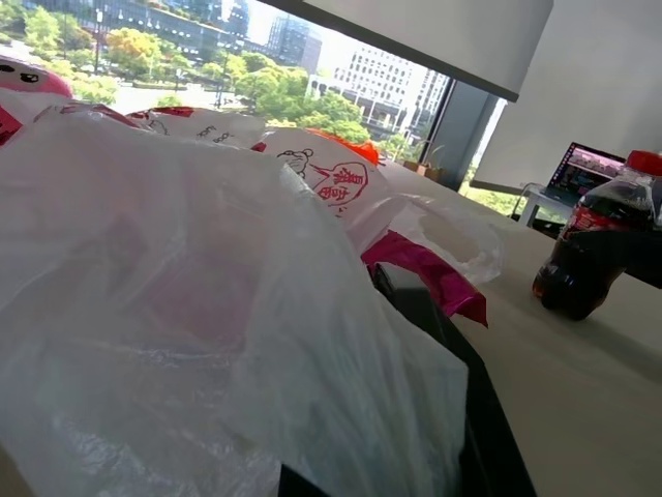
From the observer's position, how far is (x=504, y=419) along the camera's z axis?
2.50 inches

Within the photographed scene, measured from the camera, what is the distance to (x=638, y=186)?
0.33 meters

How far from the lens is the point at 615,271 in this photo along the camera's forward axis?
1.071ft

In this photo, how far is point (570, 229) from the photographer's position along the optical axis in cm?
35.4

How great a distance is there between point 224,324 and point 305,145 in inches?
7.02

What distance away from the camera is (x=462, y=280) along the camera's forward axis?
22.5cm

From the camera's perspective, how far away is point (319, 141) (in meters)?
0.26

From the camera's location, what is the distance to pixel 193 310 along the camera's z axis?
101 millimetres

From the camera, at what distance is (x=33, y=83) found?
0.929 feet

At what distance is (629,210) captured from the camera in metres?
0.32

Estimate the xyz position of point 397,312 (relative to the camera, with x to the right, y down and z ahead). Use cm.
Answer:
(1.1, 1.1, 7.3)

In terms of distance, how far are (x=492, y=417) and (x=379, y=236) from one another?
16.6 centimetres

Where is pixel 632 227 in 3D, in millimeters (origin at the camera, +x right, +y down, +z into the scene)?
(234, -18, 318)

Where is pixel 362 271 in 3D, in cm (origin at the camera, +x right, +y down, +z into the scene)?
(0.5, 0.4, 7.8)
